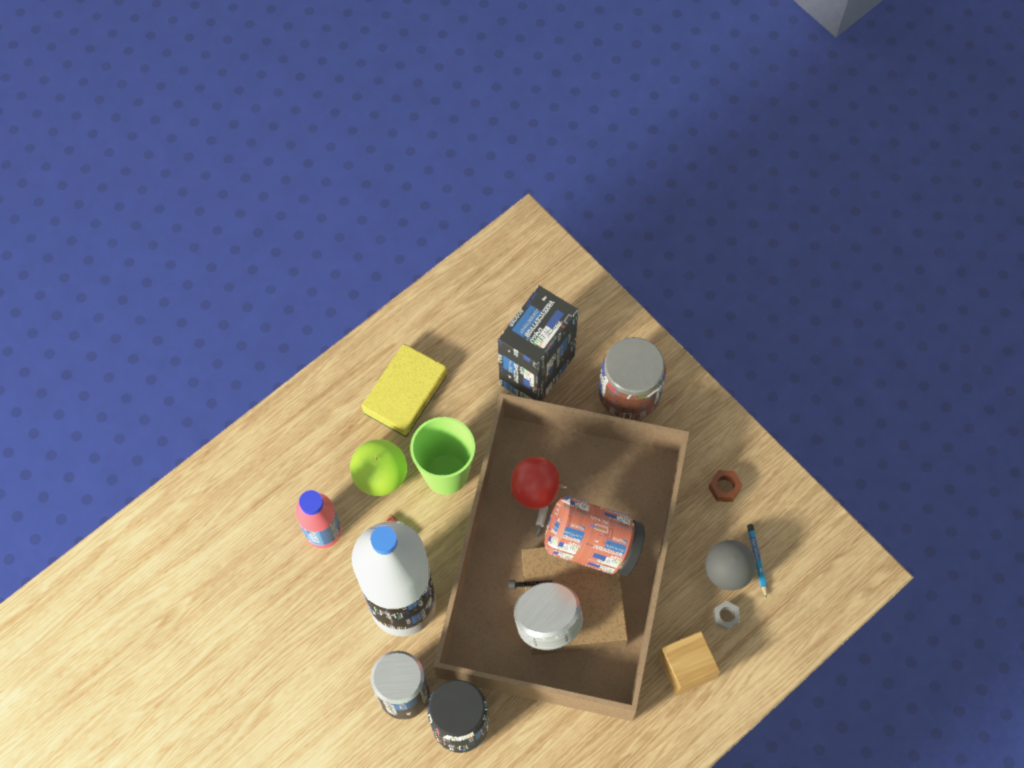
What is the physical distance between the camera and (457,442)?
6.719ft

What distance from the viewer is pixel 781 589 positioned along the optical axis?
2022 millimetres

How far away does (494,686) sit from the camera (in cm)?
194.7

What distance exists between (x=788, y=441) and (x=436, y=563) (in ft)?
3.514

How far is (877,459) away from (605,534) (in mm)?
1122

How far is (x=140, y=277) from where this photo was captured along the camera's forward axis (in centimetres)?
303.6

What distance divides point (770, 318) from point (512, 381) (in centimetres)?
104.4

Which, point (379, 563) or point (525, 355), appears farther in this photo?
point (525, 355)

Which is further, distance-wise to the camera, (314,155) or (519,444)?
(314,155)

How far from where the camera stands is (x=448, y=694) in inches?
72.64

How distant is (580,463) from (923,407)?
3.570 ft

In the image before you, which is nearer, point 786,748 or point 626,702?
point 626,702

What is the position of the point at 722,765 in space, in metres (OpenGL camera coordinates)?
(0.371, -0.673, -2.670)

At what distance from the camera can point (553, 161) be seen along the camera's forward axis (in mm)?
3128

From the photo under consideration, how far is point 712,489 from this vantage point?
2.059 meters

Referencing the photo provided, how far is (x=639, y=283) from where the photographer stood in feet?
9.916

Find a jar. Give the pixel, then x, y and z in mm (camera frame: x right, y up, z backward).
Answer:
(632, 378), at (161, 7, -2023)

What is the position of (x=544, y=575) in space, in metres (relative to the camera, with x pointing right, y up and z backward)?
(0.043, -0.251, -1.986)

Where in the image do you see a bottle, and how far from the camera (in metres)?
(318, 519), 1.951 metres
